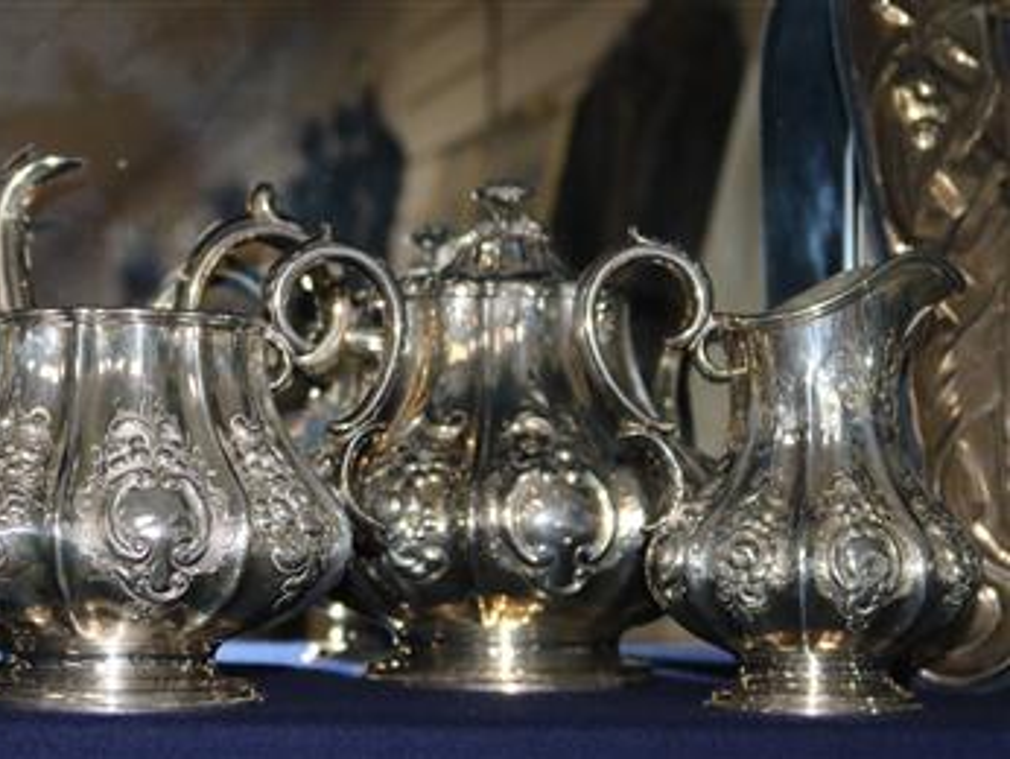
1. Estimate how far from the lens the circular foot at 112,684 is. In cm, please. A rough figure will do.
Around 148 cm.
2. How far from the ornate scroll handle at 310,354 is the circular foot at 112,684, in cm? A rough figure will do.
approx 17 cm
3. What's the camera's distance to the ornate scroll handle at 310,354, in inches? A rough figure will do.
Approximately 63 in.
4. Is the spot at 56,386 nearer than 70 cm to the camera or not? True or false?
False.
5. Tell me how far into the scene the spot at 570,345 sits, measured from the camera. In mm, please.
1653 mm.
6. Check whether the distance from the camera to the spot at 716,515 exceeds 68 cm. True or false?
True.
